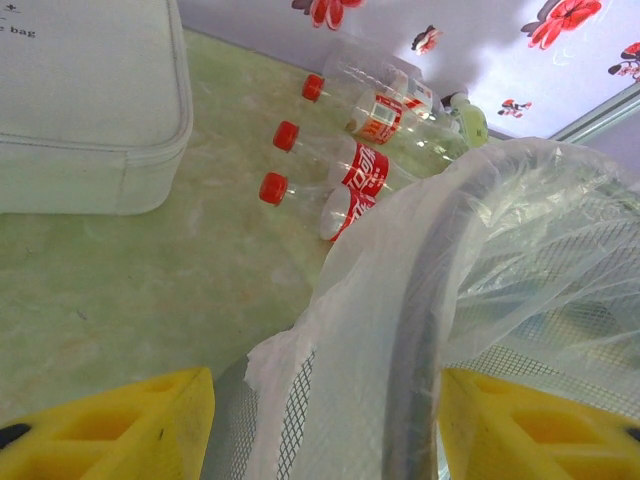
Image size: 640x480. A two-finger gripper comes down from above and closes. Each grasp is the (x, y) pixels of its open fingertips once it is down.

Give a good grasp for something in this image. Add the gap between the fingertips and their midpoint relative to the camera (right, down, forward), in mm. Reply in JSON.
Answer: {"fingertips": [[245, 189], [286, 205]], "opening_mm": 47, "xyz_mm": [-56, -44, 413]}

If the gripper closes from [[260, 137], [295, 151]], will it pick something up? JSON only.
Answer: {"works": true}

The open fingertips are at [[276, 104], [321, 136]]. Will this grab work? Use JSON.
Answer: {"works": false, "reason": "misses"}

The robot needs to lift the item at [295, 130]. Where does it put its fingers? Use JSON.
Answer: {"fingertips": [[260, 137], [295, 153]]}

